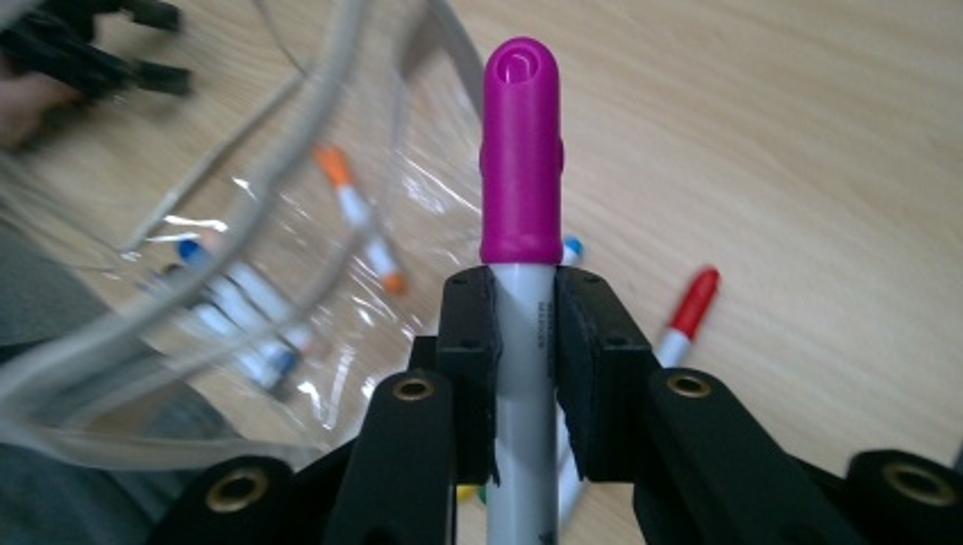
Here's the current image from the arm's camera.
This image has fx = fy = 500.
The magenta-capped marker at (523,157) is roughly 1.8 cm across.
